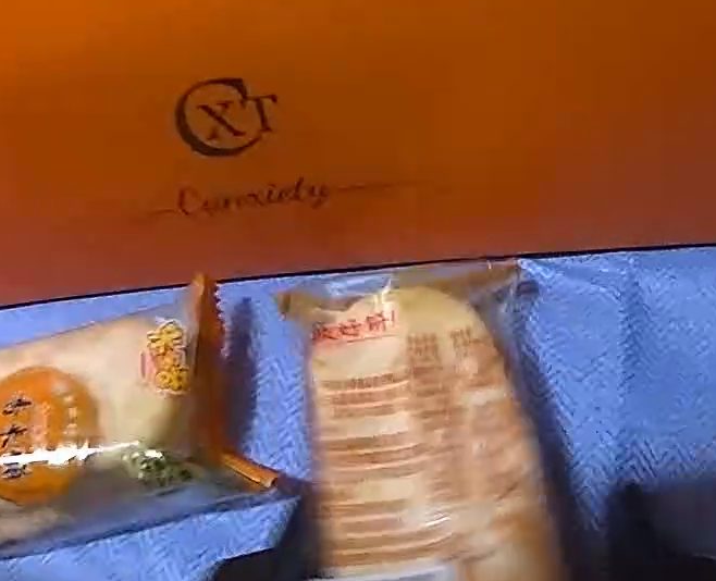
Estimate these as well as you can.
[request] Give me the range from the camera to point (278, 494). A rough figure will do. Spell it out.
[reply] Five inches.
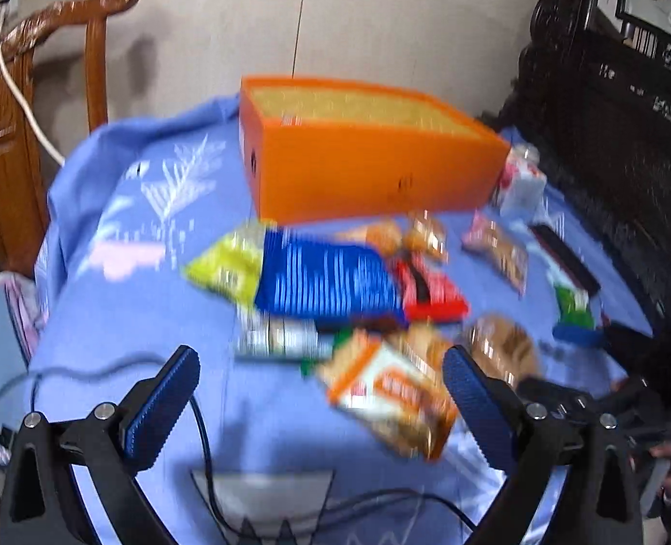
[request] Give me the range from the camera to point (307, 253). A rough figure will do. Spell it out.
[reply] Eight inches.
